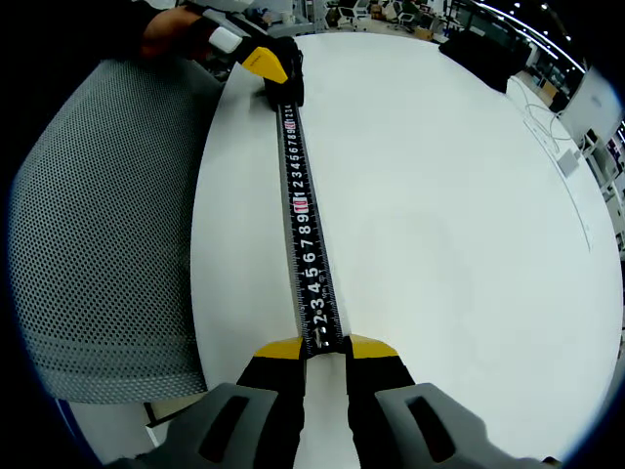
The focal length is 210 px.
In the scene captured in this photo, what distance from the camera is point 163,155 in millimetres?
167

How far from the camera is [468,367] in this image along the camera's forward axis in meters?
0.11

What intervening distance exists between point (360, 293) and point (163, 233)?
180 mm

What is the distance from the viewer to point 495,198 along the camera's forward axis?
6.06 inches

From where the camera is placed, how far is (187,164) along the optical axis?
0.653 ft

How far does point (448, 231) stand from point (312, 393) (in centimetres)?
16.0

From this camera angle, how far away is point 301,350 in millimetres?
89

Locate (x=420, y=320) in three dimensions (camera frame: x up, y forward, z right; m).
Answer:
(-0.056, 0.125, 0.070)

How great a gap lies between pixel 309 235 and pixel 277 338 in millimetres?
75

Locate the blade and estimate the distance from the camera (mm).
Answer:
(305, 235), 144 mm

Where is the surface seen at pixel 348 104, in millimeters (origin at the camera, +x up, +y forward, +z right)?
(162, 207, 33)

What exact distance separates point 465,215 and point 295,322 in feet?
0.54

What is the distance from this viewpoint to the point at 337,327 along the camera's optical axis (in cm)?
11.8

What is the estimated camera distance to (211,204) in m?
0.17

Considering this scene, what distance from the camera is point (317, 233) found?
146 millimetres

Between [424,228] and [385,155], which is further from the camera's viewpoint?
[385,155]

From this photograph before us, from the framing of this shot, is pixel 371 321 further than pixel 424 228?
No

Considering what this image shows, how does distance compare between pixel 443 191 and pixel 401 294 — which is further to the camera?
pixel 443 191
